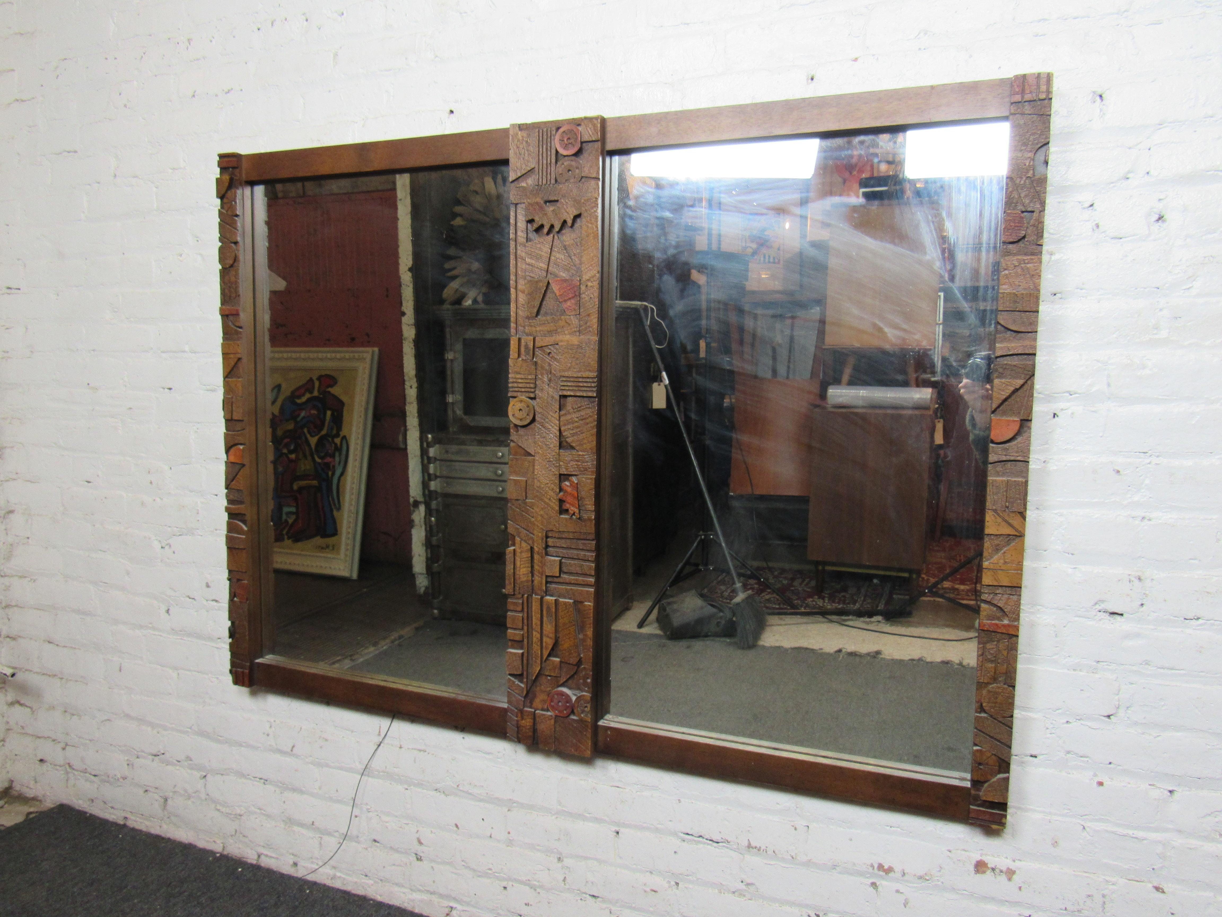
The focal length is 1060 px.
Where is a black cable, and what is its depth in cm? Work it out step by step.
Pixel: (354, 797)
Endpoints: (303, 878), (395, 713)
Size in pixels = √((395 - 303)² + (878 - 713)²) = 189 px
Actual size ≈ 36.1 cm
Distance = focal length × actual size / size in pixels = 1060 × 36.1 / 189 = 202.5 cm
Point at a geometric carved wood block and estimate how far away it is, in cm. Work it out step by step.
Pixel: (1012, 440)
Endpoints: (987, 819), (1030, 73)
Size in pixels = √((1030 - 987)² + (819 - 73)²) = 747 px
Actual size ≈ 106.2 cm
Distance = focal length × actual size / size in pixels = 1060 × 106.2 / 747 = 150.7 cm
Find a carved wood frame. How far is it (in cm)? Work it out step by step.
Pixel: (577, 361)
Endpoints: (228, 440), (1023, 453)
Size in pixels = √((1023 - 228)² + (453 - 440)²) = 795 px
Actual size ≈ 128.8 cm
Distance = focal length × actual size / size in pixels = 1060 × 128.8 / 795 = 171.7 cm
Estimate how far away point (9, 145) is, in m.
2.207
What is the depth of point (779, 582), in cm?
173.3
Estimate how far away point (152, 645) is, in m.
2.186
